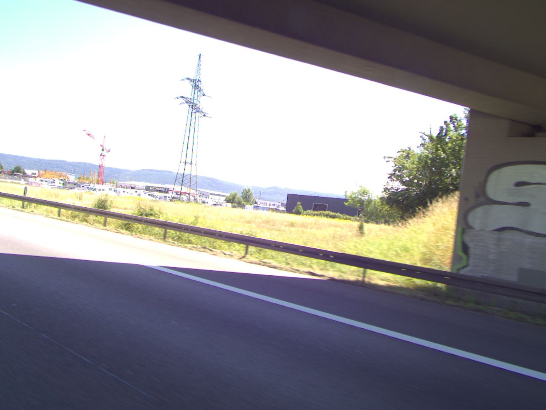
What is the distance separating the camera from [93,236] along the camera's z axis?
38.9ft

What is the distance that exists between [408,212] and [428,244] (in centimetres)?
1299

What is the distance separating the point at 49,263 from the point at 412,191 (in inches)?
932

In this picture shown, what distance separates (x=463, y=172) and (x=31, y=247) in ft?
41.3

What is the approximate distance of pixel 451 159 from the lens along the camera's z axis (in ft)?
78.6

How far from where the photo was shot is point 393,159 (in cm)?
2804

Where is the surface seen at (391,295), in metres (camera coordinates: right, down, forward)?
(2.88, 2.13, 8.26)

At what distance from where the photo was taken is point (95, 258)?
7828mm

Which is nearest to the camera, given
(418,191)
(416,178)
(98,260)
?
(98,260)

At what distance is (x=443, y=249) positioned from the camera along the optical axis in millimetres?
12633

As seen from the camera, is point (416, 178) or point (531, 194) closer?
point (531, 194)

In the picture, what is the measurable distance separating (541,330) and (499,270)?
401cm

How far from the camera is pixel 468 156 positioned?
11122mm

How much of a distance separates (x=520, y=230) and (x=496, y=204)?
972 mm

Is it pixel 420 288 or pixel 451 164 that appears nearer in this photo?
pixel 420 288

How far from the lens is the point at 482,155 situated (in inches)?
431

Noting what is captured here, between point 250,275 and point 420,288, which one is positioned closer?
point 250,275

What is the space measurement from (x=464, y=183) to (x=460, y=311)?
16.4 feet

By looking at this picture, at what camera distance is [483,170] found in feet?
35.8

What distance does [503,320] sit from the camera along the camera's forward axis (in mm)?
7196

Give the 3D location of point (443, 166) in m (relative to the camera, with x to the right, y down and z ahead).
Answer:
(11.37, -2.48, 22.89)

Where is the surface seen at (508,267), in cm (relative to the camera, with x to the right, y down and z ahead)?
(716, 182, 1040)

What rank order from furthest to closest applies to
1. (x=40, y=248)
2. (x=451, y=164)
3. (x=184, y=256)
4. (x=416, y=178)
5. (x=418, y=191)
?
(x=418, y=191)
(x=416, y=178)
(x=451, y=164)
(x=184, y=256)
(x=40, y=248)
